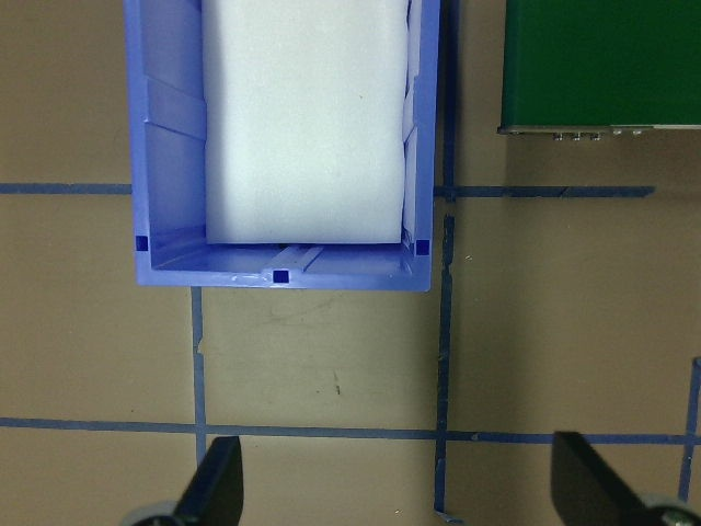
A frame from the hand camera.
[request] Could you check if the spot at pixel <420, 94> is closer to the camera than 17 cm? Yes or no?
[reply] no
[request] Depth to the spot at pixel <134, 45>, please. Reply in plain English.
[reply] It's about 32.5 cm away.
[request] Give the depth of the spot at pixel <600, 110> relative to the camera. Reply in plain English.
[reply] The spot at pixel <600, 110> sits about 37.5 cm away.
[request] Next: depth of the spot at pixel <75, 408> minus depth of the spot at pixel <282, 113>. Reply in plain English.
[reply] Close to 8.6 cm.
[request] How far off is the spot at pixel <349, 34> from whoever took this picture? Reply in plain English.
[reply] Roughly 41.5 cm from the viewpoint.
